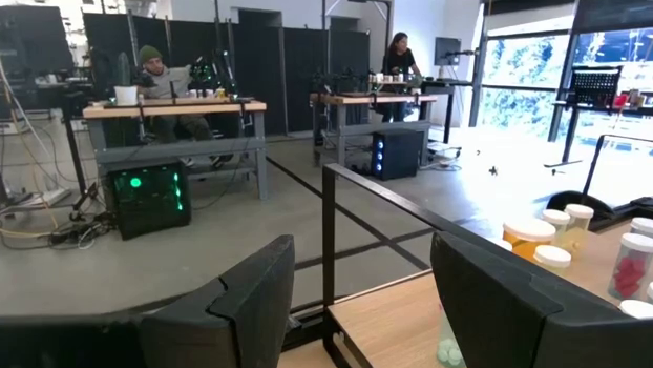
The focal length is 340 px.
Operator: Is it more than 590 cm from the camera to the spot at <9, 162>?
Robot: no
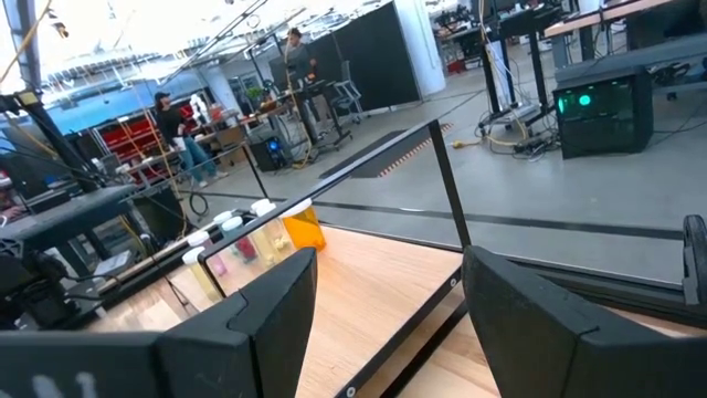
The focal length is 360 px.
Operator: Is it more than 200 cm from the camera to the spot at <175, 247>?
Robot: no
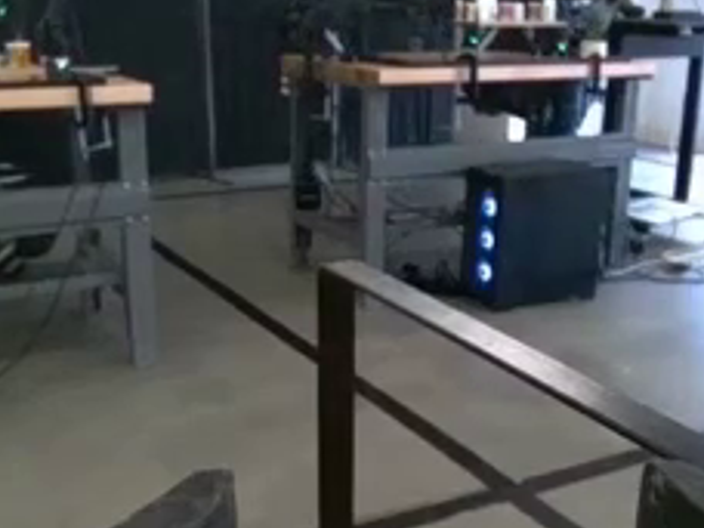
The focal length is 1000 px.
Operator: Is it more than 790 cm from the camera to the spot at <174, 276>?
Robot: no
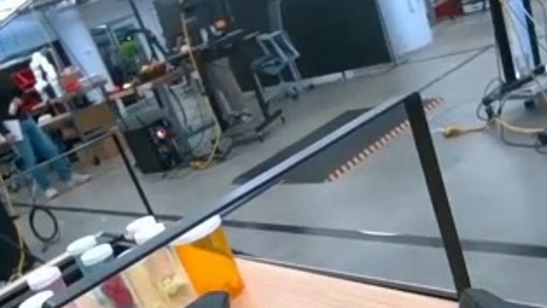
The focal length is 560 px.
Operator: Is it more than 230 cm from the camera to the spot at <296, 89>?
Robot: yes
